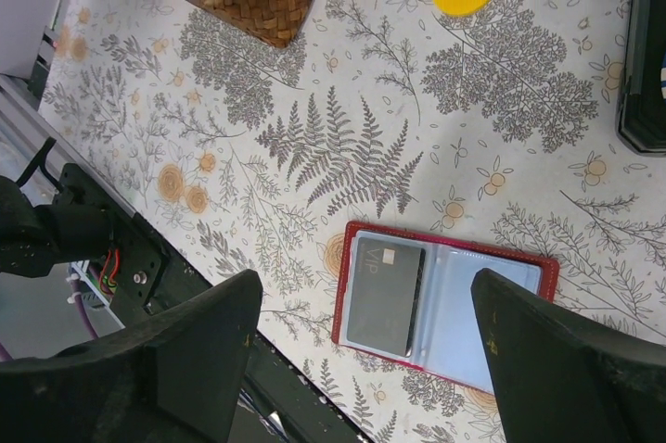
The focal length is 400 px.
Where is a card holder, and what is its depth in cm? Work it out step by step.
Position in the image: (434, 343)
Edges: (427, 371), (454, 240)
Apparent span = √((454 - 427)² + (371 - 240)²) = 134 px
Real span ≈ 10.0 cm
Distance = focal length · real span / apparent span = 400 · 10.0 / 134 = 29.9 cm
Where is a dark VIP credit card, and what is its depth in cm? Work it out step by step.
Position in the image: (388, 263)
Edges: (375, 348), (392, 243)
Apparent span = √((392 - 375)² + (348 - 243)²) = 106 px
Real span ≈ 8.5 cm
Distance = focal length · real span / apparent span = 400 · 8.5 / 106 = 32.1 cm
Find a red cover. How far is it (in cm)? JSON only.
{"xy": [548, 264], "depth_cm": 26.3}
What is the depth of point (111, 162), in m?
0.455
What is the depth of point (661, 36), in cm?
19.1
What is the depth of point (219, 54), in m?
0.378
